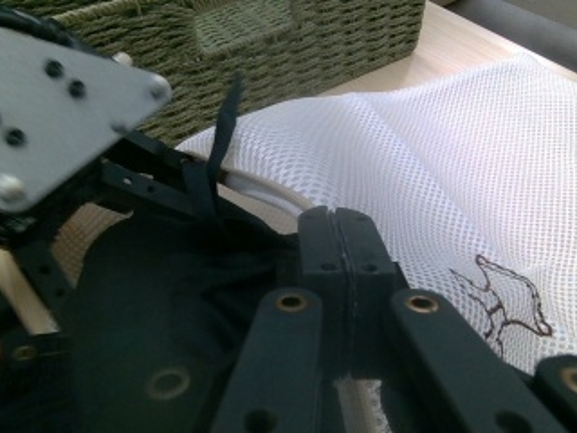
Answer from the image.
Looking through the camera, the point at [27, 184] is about 122 mm away.
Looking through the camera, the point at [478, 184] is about 278 mm away.
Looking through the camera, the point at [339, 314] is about 80 mm away.
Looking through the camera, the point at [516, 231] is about 252 mm away.
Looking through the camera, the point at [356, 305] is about 80 mm away.
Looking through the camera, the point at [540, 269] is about 235 mm away.
